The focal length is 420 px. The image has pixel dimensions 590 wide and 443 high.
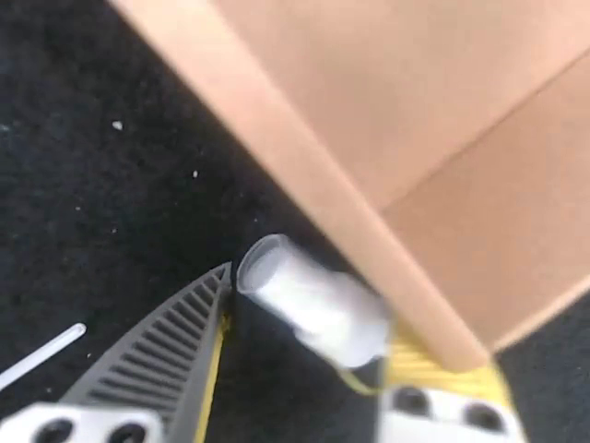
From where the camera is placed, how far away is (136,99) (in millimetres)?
95

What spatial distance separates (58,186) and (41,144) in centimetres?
1.0

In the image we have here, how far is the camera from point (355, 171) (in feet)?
0.37

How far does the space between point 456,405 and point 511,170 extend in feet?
0.19

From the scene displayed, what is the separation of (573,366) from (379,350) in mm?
120

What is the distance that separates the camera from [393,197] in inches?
4.69

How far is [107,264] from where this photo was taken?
0.361 ft

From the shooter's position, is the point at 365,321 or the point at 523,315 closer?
the point at 523,315

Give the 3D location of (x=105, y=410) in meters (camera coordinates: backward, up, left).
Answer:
(-0.073, -0.033, 0.031)

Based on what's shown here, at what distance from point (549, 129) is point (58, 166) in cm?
11.7

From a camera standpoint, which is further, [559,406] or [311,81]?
[559,406]

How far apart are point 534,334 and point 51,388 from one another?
169mm

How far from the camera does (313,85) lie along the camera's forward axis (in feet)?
0.33

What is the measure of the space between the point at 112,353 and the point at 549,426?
206 millimetres

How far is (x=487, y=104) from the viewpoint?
0.371ft

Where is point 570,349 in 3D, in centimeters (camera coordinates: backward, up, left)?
(-17.3, -5.5, -11.8)

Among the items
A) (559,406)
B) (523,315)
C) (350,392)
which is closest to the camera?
(523,315)

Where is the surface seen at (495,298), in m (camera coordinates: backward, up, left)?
(-0.084, -0.016, -0.042)

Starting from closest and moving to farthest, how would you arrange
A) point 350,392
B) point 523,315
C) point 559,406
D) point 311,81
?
1. point 523,315
2. point 311,81
3. point 350,392
4. point 559,406

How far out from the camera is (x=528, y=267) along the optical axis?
84mm

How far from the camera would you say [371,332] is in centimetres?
11.4

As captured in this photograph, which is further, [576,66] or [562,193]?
[576,66]

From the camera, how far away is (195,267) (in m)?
0.12
